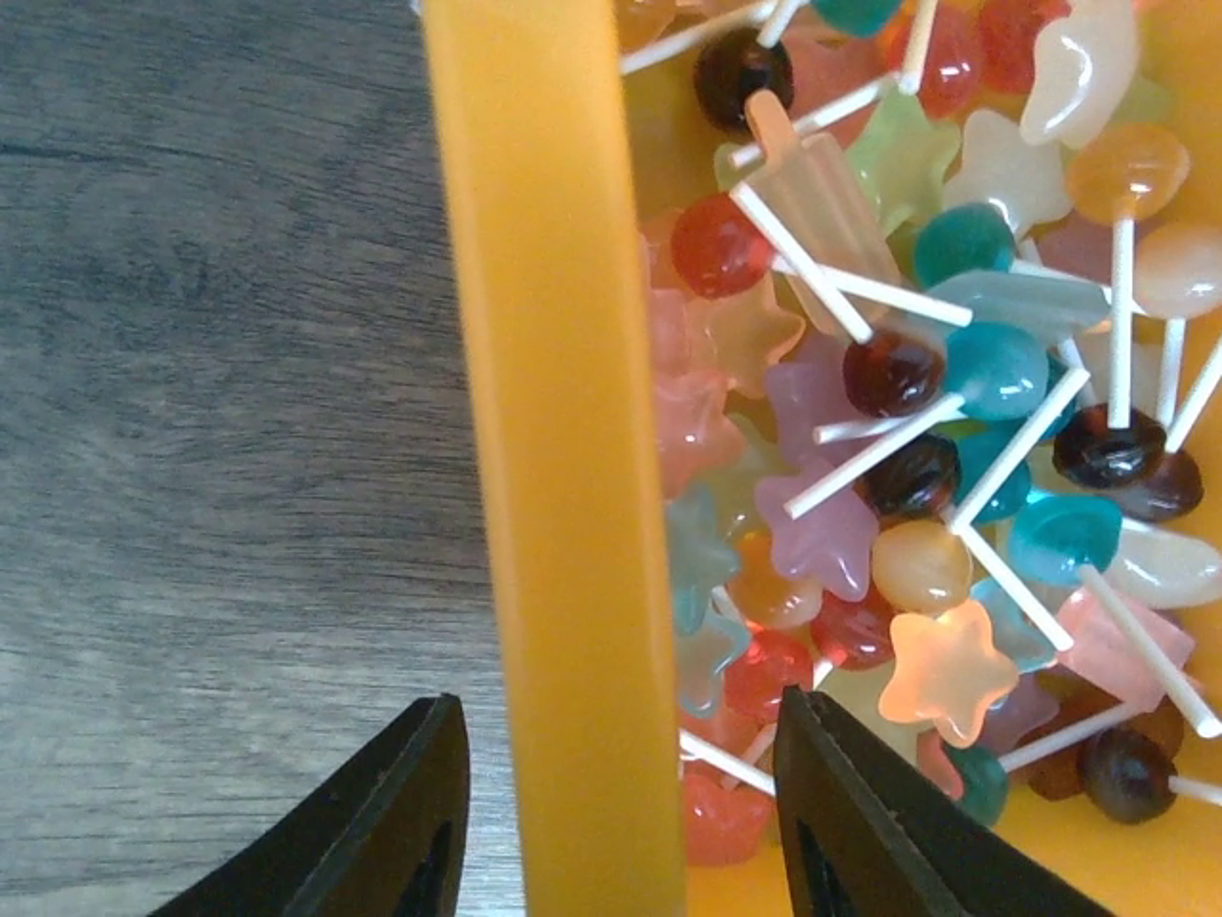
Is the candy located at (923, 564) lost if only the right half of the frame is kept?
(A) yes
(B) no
(B)

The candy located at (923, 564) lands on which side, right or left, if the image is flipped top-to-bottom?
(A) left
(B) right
(B)

